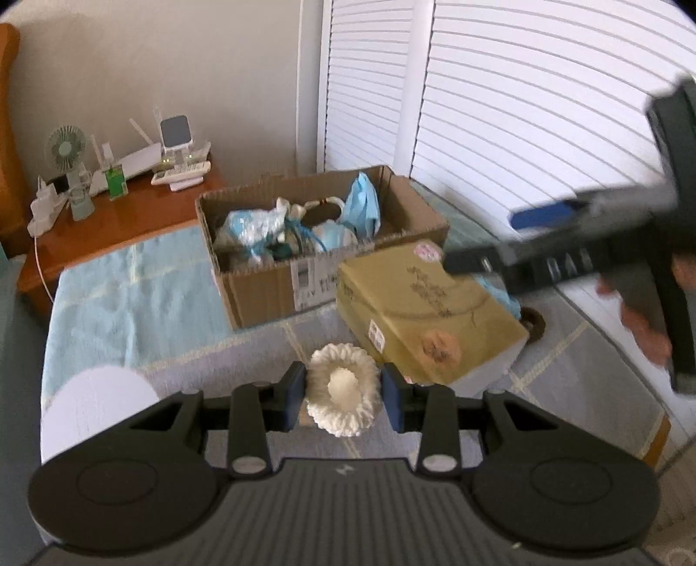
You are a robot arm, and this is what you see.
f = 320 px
Point (x=80, y=253) is how far from point (x=347, y=166)? I need it in centimetres. Round it. -> 67 centimetres
What's the distance from my viewpoint to point (x=245, y=67)? I need it in centimetres. Round it. -> 70 centimetres
What distance separates point (x=235, y=363) from the camera? I need it in centimetres. Round it. -> 25 centimetres
